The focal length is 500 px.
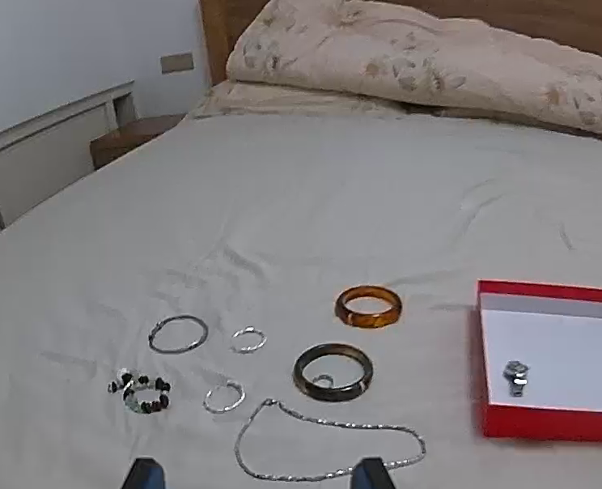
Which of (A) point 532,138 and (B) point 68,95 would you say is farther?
(B) point 68,95

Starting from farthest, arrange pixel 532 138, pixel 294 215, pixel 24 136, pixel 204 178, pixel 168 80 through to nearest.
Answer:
pixel 168 80
pixel 24 136
pixel 532 138
pixel 204 178
pixel 294 215

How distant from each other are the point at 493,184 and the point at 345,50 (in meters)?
0.859

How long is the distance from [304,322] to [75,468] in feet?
0.952

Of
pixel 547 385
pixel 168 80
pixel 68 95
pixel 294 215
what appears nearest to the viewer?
pixel 547 385

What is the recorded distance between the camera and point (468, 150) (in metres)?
1.156

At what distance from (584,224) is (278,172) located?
0.622 metres

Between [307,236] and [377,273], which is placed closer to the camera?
[377,273]

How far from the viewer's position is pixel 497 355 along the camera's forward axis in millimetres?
475

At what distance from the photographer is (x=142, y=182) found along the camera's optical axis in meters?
1.118

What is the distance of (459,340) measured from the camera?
503 mm

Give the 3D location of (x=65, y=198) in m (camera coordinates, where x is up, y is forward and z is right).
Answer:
(0.129, 1.109, -0.563)

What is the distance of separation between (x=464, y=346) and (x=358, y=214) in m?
0.363

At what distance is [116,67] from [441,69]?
148.8 cm

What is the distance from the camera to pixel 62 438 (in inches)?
15.88

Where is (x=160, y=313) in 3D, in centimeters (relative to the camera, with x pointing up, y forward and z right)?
(-8.2, 58.9, -17.2)

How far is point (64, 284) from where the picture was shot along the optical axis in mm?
687

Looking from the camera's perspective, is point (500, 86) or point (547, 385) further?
point (500, 86)

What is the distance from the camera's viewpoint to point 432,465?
1.174ft

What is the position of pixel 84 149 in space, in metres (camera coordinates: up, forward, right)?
(0.447, 2.011, -0.926)

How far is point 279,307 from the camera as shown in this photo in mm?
583

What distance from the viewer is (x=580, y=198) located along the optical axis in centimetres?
87.7

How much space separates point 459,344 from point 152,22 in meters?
2.147
